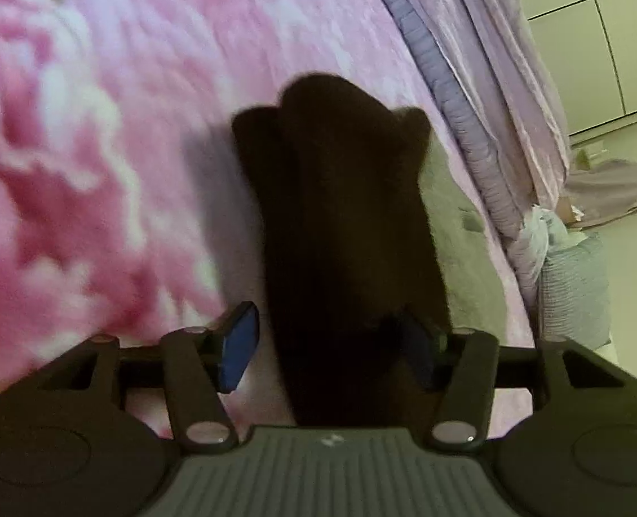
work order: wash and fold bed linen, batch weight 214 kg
The spot at (575, 286) or the spot at (463, 39): which one is farther away from the camera?
the spot at (575, 286)

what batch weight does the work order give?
the work order gives a batch weight of 214 kg.

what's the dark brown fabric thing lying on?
it's lying on a soft, patterned cover or blanket.

Is it the spot at pixel (12, 2) or the spot at pixel (593, 9) that's closer to the camera?
the spot at pixel (12, 2)

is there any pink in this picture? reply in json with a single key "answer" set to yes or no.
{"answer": "yes"}

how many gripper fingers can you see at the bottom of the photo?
there are two gripper fingers.

From this vantage point, how far off is the spot at pixel (252, 139)? Measure in inches.
7.1 inches

